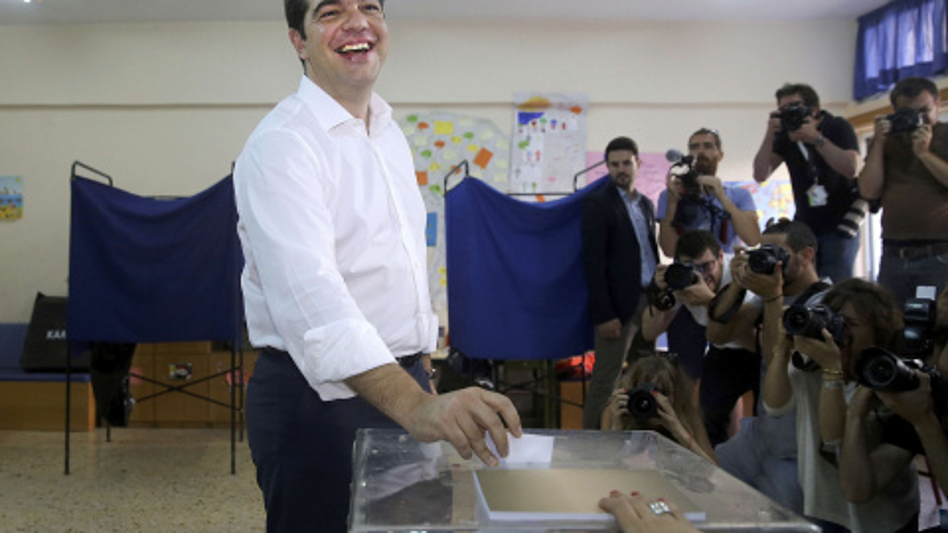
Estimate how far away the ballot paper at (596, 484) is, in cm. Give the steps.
Edges: (478, 494), (686, 495)
Physical size ≈ 18.7 cm
Size in pixels = √((686 − 478)² + (495 − 494)²) = 208 px
Focal length ≈ 830 px
Depth = focal length × physical size / size in pixels = 830 × 18.7 / 208 = 74.6 cm
